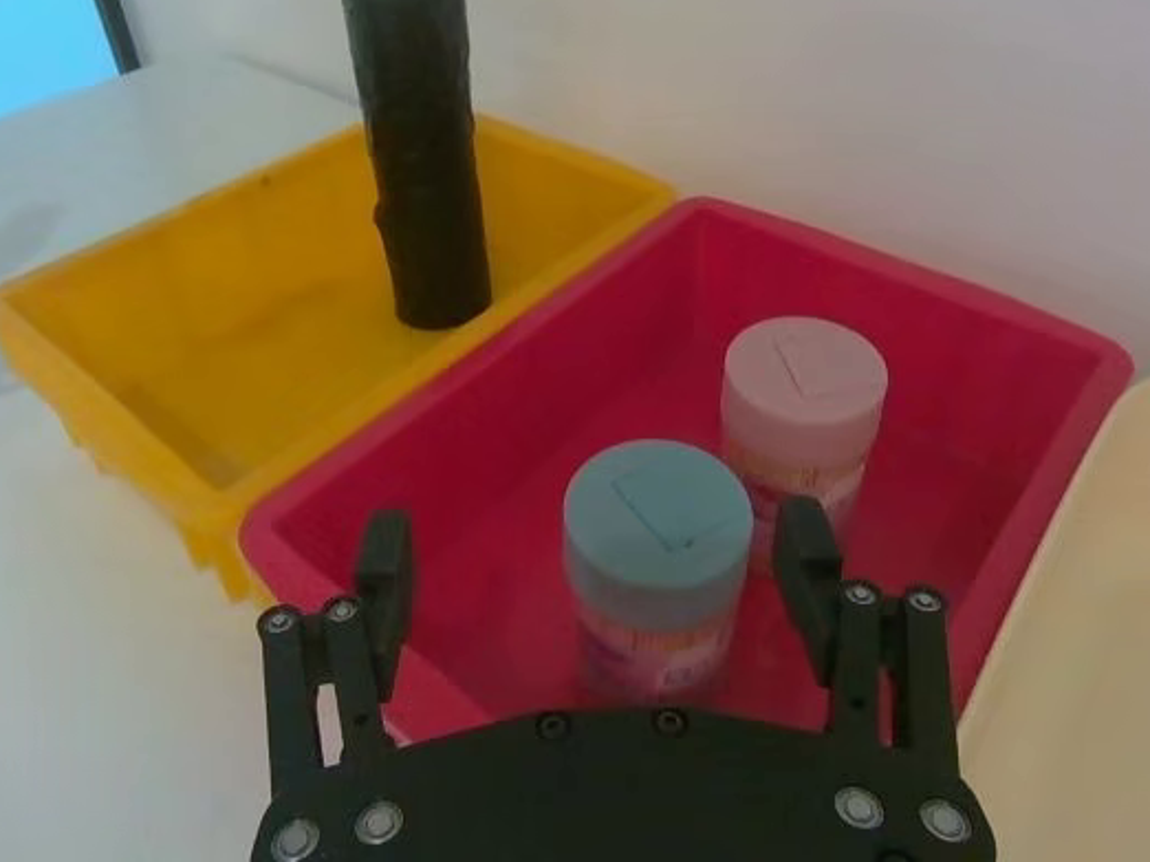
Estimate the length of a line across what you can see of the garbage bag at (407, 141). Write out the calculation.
Real span ≈ 4.3 cm
Opposite edges: (369, 147), (473, 132)
Span in pixels = sqrt((473 - 369)^2 + (147 - 132)^2) = 105 px
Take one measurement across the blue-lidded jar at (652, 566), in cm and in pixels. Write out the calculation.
Real span ≈ 4.4 cm
Opposite edges: (567, 566), (745, 566)
Span in pixels = 745 - 567 = 178 px
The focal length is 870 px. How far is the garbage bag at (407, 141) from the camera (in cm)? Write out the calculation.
Distance from the camera = focal length * real span / span in pixels = 870 * 4.3 / 105 = 35.6 cm
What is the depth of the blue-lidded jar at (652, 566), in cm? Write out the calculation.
Distance from the camera = focal length * real span / span in pixels = 870 * 4.4 / 178 = 21.5 cm
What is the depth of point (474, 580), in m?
0.302
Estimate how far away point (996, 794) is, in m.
0.241
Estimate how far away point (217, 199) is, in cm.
38.5
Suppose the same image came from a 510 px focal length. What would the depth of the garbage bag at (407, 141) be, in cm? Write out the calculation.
Distance from the camera = focal length * real span / span in pixels = 510 * 4.3 / 105 = 20.9 cm
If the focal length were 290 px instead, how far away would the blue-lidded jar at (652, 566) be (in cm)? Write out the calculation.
Distance from the camera = focal length * real span / span in pixels = 290 * 4.4 / 178 = 7.2 cm
